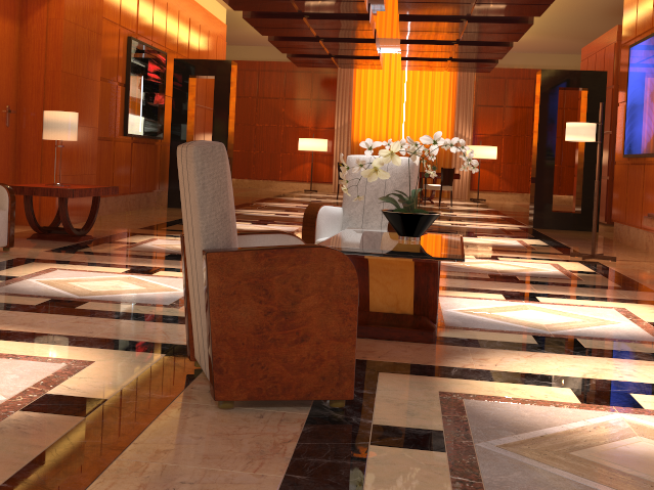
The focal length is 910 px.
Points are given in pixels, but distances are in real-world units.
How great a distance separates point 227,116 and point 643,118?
657cm

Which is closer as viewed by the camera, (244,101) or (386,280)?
(386,280)

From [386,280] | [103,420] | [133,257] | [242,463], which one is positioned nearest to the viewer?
[242,463]

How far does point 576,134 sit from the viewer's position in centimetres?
965

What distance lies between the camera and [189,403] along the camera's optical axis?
334 cm

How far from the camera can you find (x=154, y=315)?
5053 millimetres

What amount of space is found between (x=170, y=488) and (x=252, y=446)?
45 centimetres

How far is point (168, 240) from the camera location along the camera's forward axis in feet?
30.7

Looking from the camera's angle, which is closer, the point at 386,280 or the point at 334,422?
the point at 334,422

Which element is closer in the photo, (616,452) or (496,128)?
(616,452)

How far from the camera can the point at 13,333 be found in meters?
4.33

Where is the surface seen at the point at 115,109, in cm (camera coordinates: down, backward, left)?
(-189, -1248, 298)

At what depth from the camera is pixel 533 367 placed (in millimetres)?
4331

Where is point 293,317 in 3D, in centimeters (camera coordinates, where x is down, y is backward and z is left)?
(26, -327, 12)

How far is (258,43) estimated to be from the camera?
25582 mm

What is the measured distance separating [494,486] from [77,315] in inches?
114

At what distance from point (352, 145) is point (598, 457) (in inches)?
918

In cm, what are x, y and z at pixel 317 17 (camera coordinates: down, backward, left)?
(-382, -1508, 15)

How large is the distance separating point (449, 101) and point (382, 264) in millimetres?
21696

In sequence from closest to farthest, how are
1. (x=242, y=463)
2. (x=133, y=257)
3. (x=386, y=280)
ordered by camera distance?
(x=242, y=463) < (x=386, y=280) < (x=133, y=257)

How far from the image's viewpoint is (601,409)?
365 centimetres

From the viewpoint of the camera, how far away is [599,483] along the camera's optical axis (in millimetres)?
2801

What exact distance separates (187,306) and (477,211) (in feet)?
52.4
